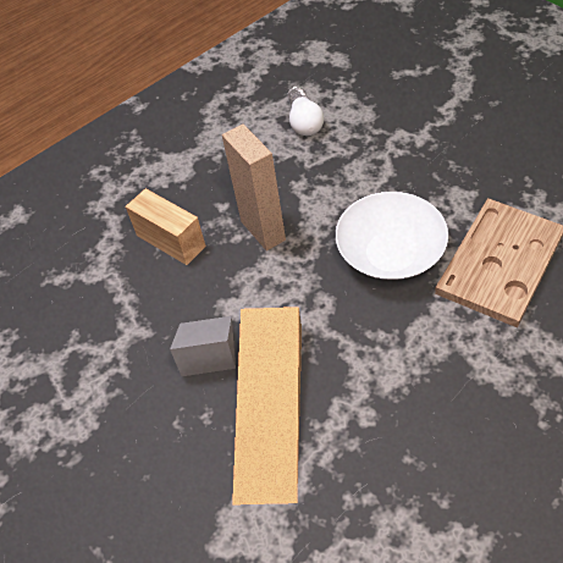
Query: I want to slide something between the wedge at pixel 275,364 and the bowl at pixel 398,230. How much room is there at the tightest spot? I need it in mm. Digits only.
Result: 83
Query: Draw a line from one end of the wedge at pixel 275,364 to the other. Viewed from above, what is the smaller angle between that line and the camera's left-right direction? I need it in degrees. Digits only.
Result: 88
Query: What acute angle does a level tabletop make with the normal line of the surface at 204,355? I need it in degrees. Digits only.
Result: 0
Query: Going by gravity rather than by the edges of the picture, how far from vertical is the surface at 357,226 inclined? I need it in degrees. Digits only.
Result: 47
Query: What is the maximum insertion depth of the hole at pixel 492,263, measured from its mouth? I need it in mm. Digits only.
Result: 11
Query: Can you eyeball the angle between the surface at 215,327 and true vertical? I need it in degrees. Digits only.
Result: 51
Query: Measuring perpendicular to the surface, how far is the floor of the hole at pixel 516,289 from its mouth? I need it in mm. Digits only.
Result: 12
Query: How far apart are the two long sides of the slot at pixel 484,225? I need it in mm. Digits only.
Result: 16
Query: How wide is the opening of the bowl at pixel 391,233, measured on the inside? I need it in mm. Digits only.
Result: 131
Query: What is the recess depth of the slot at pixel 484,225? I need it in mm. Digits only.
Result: 7
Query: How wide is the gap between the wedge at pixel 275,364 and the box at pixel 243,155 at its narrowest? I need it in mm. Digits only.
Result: 114
